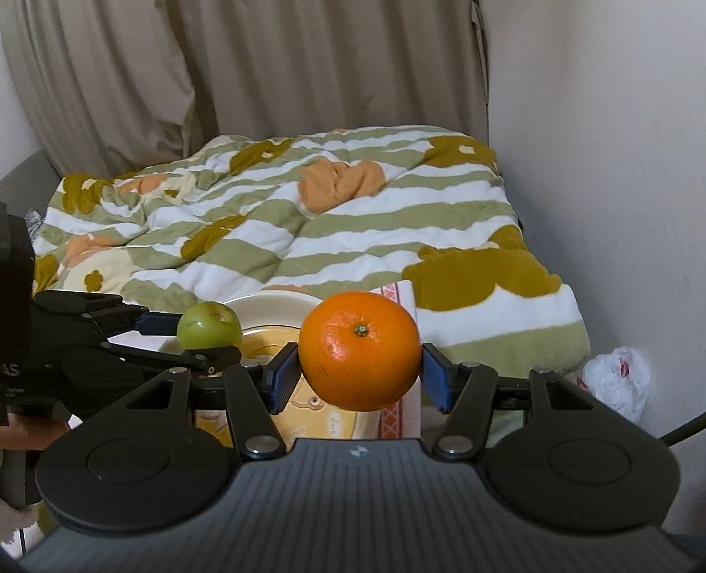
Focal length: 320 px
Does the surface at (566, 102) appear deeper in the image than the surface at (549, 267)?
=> no
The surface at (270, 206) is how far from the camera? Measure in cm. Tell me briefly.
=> Looks like 72.5 cm.
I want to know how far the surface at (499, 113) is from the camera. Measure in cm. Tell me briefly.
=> 94.8 cm from the camera.
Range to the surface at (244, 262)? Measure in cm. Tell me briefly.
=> That's 62.0 cm.
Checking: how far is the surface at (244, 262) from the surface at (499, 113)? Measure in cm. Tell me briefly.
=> They're about 93.0 cm apart.
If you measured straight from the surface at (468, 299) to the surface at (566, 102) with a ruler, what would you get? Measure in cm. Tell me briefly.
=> They're about 53.9 cm apart.
